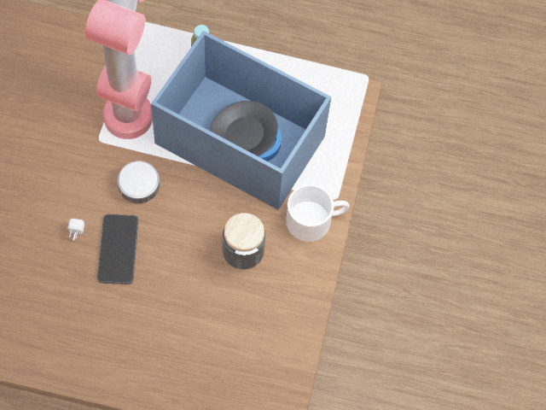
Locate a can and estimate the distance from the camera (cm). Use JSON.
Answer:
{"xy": [138, 182], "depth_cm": 256.9}

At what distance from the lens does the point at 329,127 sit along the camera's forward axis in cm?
268.1

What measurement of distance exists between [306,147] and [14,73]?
667mm

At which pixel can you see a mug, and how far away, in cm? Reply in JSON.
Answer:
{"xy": [311, 212], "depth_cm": 259.1}

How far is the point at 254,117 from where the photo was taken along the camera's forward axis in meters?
2.640

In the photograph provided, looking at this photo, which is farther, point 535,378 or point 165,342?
point 535,378

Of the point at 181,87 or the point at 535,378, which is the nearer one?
the point at 181,87

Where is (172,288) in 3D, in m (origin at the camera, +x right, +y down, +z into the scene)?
(-0.200, 0.166, 2.512)

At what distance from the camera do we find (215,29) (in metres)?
3.490

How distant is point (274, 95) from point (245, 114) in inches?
3.00

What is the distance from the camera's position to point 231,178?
2.584m

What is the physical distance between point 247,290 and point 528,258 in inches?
39.71

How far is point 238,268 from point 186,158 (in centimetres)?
26.8

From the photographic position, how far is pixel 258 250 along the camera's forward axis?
2468mm

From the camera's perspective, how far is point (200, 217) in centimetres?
258.0

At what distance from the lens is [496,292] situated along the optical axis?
3.191 m

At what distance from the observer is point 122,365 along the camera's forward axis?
2.441m

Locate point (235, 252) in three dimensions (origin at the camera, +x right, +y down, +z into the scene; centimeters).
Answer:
(-7.3, 9.3, 246.1)

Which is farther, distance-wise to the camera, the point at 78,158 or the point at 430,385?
the point at 430,385
